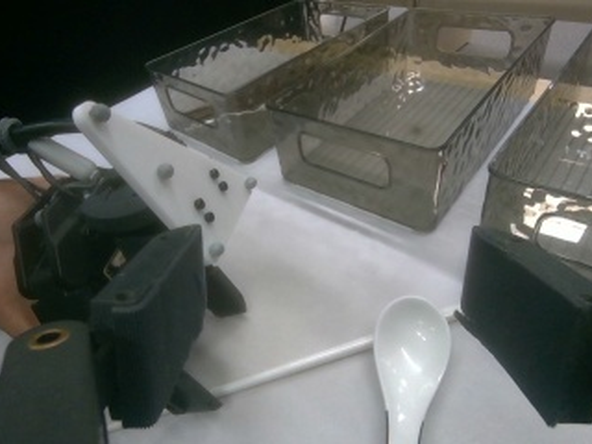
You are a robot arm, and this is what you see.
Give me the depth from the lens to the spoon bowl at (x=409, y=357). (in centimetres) Looks like 22.9 centimetres.
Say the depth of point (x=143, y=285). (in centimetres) Around 6.9 centimetres.
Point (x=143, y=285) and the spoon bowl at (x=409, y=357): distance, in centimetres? approx 19.6 centimetres
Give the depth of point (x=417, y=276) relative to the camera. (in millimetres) Roughly 279 millimetres.
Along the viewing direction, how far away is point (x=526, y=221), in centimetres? Point (x=526, y=221) sits about 23.4 centimetres away.
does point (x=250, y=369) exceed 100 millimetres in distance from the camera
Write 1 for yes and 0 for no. 1
